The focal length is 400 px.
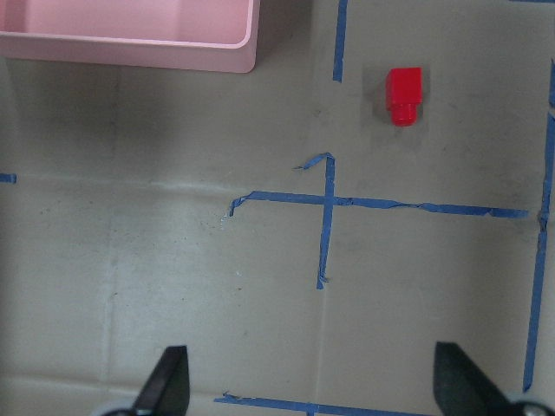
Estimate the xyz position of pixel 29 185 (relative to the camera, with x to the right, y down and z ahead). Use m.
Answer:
(-0.298, -0.026, 0.480)

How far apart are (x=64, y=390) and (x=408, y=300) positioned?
423 mm

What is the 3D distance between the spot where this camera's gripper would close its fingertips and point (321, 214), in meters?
0.308

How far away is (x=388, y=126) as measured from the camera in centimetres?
45.4

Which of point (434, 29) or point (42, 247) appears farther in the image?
point (42, 247)

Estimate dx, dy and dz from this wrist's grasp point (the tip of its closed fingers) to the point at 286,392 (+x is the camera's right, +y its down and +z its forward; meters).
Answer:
(-0.003, 0.157, 0.309)

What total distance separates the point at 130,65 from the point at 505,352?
0.540 metres

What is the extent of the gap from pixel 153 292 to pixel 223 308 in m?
0.084

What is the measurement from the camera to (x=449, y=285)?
455 millimetres

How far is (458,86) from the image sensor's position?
0.449m

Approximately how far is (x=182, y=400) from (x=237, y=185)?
0.341m

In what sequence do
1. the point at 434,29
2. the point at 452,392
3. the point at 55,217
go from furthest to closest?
1. the point at 55,217
2. the point at 434,29
3. the point at 452,392

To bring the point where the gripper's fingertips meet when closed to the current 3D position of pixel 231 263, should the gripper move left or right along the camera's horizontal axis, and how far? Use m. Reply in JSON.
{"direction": "left", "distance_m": 0.068}

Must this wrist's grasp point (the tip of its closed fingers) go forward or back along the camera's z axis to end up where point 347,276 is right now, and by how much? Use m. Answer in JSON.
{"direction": "forward", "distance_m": 0.302}

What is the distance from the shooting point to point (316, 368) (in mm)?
467

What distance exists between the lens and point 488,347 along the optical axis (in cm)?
45.5

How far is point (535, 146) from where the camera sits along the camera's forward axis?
1.461 feet

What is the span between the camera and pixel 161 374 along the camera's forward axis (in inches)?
4.88

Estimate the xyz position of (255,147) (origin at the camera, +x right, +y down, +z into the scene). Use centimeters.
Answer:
(-2.8, -6.9, 46.3)

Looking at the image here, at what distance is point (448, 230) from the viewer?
45.4cm

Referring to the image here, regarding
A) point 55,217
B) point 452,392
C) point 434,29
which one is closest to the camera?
point 452,392

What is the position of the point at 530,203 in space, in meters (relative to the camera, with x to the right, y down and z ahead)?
(0.279, -0.005, 0.447)

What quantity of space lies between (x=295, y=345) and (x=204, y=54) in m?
0.330

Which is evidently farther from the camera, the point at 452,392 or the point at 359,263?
the point at 359,263

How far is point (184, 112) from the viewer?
0.467 metres

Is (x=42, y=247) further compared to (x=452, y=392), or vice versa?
(x=42, y=247)

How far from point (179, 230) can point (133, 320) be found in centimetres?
12.1
